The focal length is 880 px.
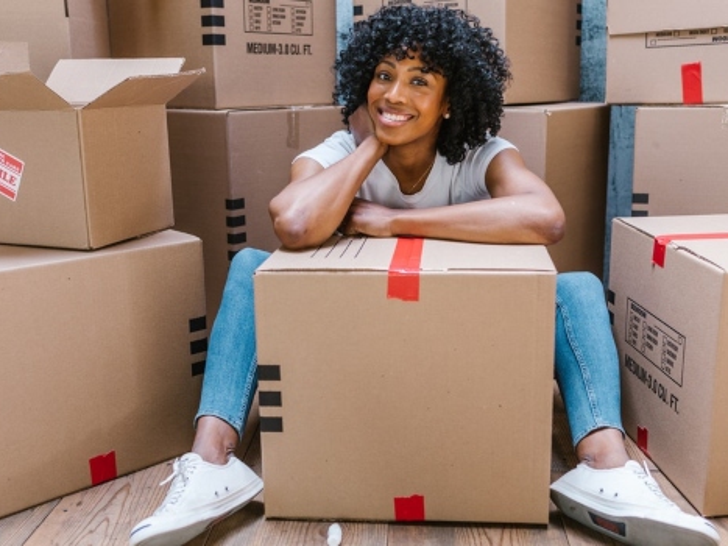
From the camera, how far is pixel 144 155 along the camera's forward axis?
1.56 metres

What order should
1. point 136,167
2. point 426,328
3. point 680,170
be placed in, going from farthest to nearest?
point 680,170, point 136,167, point 426,328

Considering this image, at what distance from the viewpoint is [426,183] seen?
164 centimetres

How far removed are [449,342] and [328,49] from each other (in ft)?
3.86

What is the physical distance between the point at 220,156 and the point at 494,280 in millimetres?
948

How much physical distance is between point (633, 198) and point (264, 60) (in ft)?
2.99

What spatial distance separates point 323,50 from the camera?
2186mm

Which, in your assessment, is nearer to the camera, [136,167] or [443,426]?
[443,426]

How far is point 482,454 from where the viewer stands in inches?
51.3

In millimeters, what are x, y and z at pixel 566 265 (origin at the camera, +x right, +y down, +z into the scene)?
(487, -17, 2082)

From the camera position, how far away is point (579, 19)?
2191 millimetres

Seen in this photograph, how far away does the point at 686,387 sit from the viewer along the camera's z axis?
53.6 inches

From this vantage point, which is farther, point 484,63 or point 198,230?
point 198,230

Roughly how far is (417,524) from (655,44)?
48.1 inches

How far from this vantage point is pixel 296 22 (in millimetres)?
2111

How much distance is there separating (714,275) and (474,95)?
0.56 metres

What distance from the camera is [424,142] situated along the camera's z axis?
64.2 inches

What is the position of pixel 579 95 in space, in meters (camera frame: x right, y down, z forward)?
(0.59, -0.48, 2.36)

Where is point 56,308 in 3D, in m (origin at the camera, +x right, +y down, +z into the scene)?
(-0.49, 0.06, 1.41)

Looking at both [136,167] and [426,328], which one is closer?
[426,328]

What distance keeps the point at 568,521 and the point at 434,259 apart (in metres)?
0.47

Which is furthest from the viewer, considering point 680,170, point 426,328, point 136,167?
point 680,170

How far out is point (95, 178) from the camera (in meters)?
1.43
